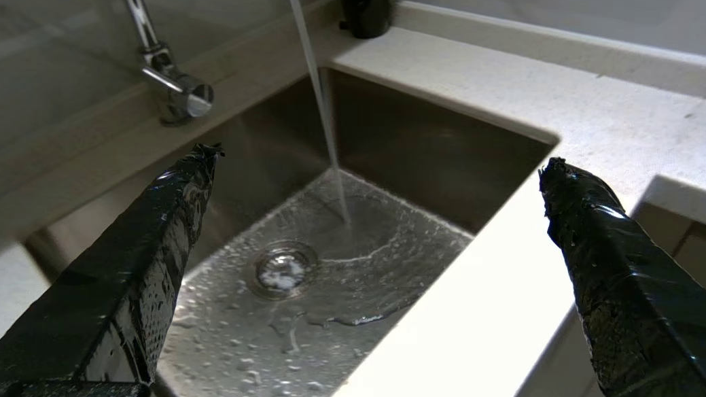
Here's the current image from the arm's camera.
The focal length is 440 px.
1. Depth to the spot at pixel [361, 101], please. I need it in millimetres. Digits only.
729
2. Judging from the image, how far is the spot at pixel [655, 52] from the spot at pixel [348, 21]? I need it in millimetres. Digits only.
447
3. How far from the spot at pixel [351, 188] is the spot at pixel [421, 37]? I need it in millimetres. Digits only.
283
